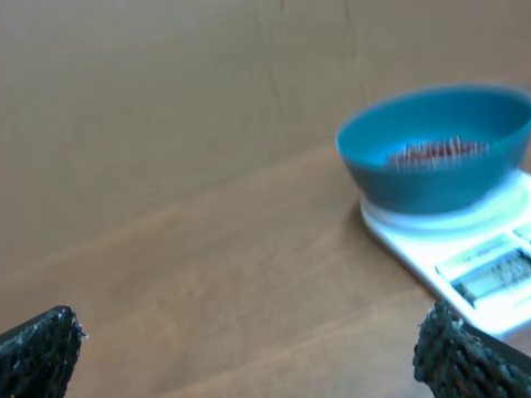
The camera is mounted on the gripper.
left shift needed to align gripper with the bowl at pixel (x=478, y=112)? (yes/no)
No.
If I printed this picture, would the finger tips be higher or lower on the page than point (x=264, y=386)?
Higher.
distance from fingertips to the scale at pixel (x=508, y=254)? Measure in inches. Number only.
10.5
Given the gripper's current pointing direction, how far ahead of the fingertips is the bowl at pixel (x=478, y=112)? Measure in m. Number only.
0.291
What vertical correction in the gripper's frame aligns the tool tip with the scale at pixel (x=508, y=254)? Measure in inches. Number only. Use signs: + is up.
-3.4
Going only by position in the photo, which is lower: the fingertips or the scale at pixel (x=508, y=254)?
The fingertips.
